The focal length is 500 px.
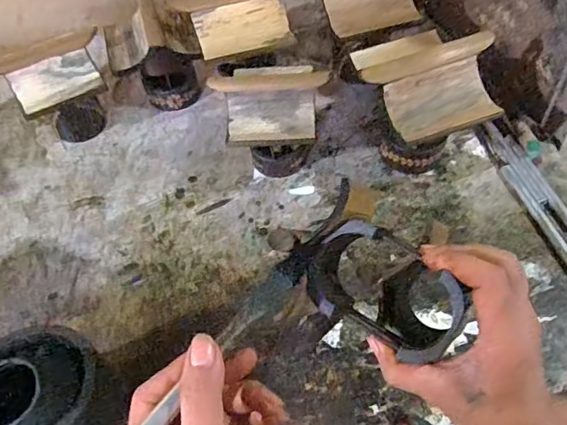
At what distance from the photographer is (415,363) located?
1.035ft

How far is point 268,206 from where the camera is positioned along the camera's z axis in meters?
0.602

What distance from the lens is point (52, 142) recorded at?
687 mm

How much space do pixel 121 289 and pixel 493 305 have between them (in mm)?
399

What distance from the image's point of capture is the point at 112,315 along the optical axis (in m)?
0.531

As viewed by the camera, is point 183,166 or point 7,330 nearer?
point 7,330

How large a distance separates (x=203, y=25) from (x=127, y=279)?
0.310 meters

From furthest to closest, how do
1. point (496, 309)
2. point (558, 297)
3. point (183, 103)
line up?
1. point (183, 103)
2. point (558, 297)
3. point (496, 309)

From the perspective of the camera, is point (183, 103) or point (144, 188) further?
point (183, 103)

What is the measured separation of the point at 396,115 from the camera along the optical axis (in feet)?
1.692

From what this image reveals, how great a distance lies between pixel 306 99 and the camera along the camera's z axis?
1.816 feet

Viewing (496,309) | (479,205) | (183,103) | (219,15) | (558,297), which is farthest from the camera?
(183,103)

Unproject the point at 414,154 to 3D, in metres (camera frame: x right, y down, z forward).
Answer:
(0.160, -0.070, 0.603)

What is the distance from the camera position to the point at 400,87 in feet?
1.703

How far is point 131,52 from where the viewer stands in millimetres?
645

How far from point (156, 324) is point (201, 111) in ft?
1.033

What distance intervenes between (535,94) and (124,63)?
0.501 metres

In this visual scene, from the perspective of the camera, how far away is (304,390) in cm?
46.3

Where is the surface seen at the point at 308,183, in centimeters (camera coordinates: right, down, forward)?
(3.2, -3.5, 61.7)

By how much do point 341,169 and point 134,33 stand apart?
0.309 metres

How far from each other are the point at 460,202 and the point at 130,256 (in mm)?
383

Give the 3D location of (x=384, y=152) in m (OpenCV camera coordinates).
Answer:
(0.126, -0.073, 0.617)

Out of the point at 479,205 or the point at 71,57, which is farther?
the point at 71,57
